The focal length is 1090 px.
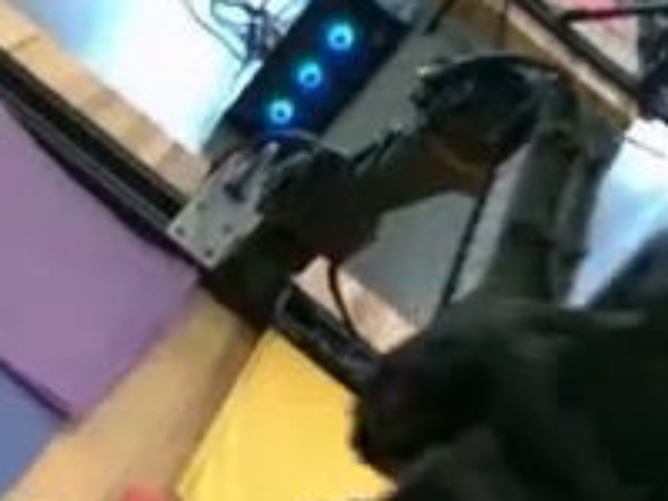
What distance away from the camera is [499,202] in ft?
1.685

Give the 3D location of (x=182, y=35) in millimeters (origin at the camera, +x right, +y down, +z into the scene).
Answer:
(-418, -577, 2976)

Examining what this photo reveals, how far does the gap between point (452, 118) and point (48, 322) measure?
1.082 feet

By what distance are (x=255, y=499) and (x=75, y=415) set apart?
148mm

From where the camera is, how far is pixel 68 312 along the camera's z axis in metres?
0.781

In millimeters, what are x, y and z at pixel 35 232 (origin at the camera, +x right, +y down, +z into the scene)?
(-232, -16, 823)

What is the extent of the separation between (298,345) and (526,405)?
2.000ft

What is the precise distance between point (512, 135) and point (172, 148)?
532 millimetres

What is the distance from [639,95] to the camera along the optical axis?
291.1 centimetres

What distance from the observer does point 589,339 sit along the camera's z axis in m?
0.338

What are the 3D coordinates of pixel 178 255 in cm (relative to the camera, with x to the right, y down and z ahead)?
(-13.3, 0.4, 91.8)

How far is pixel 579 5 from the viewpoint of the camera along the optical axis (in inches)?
100.04

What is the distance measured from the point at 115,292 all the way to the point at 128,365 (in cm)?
7.5

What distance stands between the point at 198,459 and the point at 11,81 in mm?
385

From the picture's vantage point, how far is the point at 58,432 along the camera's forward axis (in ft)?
2.266

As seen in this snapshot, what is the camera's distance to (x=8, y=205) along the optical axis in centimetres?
82.8

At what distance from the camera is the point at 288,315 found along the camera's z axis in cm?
94.8

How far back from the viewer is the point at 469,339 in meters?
0.382
